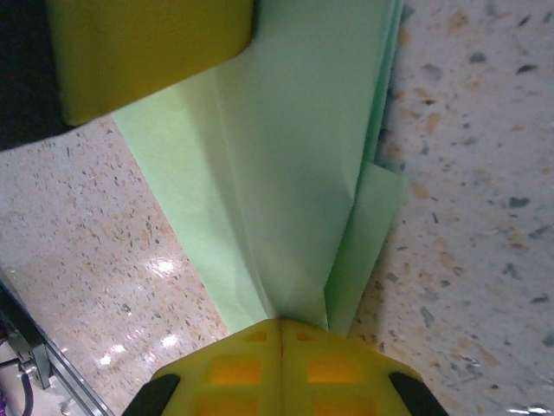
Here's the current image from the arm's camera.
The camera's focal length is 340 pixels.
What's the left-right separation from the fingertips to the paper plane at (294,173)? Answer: Just about 2 millimeters right.
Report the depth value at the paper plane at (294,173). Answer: The depth is 73 millimeters.
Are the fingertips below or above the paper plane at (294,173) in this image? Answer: The fingertips appear below the paper plane at (294,173) in the image.
